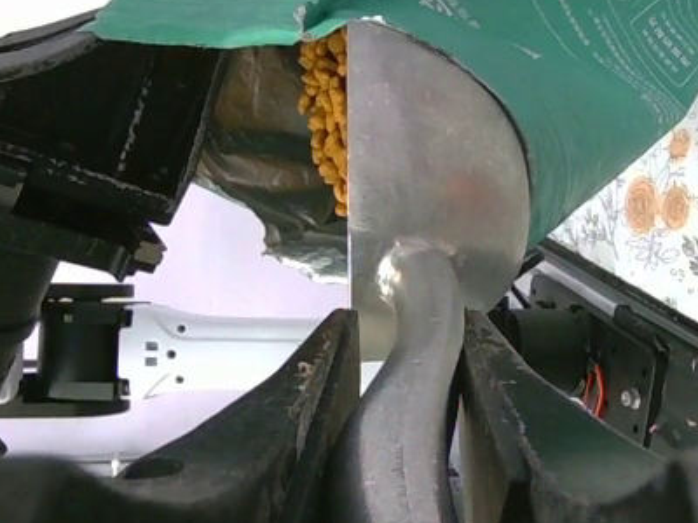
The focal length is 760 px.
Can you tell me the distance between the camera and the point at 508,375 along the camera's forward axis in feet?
0.344

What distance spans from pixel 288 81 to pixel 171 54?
0.037 metres

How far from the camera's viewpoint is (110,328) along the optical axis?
0.525 meters

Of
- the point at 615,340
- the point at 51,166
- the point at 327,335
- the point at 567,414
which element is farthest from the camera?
the point at 615,340

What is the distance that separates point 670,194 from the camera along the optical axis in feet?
1.517

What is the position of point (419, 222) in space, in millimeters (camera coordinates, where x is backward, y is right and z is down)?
(-147, 14, -8)

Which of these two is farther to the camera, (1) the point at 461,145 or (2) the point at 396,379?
(1) the point at 461,145

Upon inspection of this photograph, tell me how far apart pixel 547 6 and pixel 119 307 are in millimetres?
391

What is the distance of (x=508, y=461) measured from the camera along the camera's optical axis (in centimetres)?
7.9

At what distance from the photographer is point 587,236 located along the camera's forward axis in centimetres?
57.5

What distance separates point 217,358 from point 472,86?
1.273 ft

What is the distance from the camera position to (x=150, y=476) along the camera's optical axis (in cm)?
6.8

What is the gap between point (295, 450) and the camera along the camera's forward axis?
0.272ft

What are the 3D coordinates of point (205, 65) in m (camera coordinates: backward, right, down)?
(-0.246, -0.046, -0.064)

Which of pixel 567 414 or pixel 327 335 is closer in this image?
pixel 567 414

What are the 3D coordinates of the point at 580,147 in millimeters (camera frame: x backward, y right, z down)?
(-193, 61, -30)

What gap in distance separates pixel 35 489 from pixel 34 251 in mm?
215

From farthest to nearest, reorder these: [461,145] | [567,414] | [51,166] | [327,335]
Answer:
[51,166], [461,145], [327,335], [567,414]

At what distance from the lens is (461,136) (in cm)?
15.2

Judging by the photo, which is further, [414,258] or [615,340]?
[615,340]

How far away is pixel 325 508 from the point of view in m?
0.092

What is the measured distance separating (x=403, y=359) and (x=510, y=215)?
5.5cm

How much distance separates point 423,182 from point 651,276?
38.3cm
